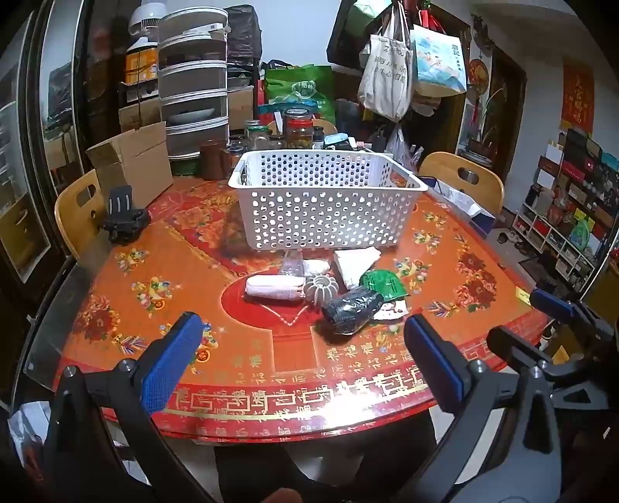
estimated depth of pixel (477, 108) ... 63.4 inches
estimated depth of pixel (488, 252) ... 16.2 inches
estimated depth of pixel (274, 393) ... 8.2 inches
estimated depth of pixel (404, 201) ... 13.2 inches
